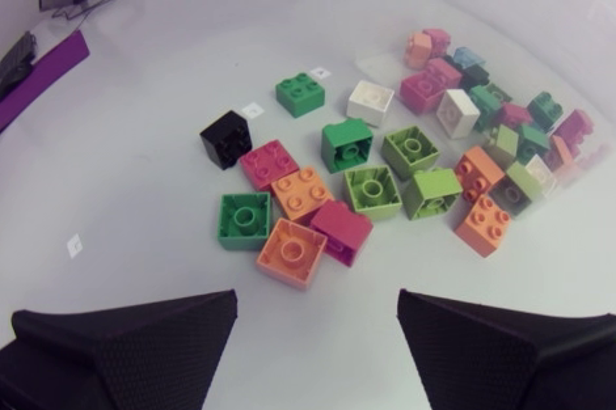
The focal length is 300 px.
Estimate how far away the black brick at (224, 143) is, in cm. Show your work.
True span ≈ 3.5 cm
Edge pixels: (209, 155), (248, 125)
Span in the image = √((248 − 209)² + (155 − 125)²) = 49 px
Distance from the camera = focal length × true span ÷ span in the image = 300 × 3.5 ÷ 49 = 21.4 cm
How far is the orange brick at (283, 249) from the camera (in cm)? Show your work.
True span ≈ 3.1 cm
Edge pixels: (266, 242), (316, 263)
Span in the image = √((316 − 266)² + (263 − 242)²) = 54 px
Distance from the camera = focal length × true span ÷ span in the image = 300 × 3.1 ÷ 54 = 17.2 cm
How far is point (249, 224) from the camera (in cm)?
17.8
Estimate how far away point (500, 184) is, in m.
0.202
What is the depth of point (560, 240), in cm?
20.2
